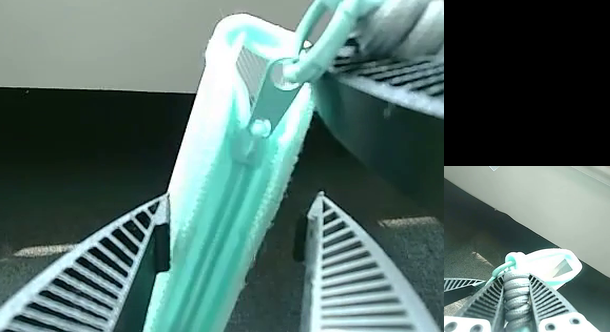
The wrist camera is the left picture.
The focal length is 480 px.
Which object lies further away from the lens, the point at column 41, row 245 or the point at column 371, row 211?
point at column 371, row 211
5.7 inches — is the point at column 65, row 54 closer than that to the camera?
no
Estimate the camera's range to the point at column 289, row 265. Measure in inches. Just the number.
15.6
Could you check if the point at column 119, row 20 is closer to the camera than 6.7 inches?
no
From this vantage point, how far off is the point at column 53, row 303? Measure in inches. Just the number.
3.5
Measure how far the point at column 371, row 211 and the point at column 119, row 20 are from each other. Measure in inches. Just the number.
11.3
Estimate depth: the point at column 241, row 312. Measure in inches. Just the number.
14.1
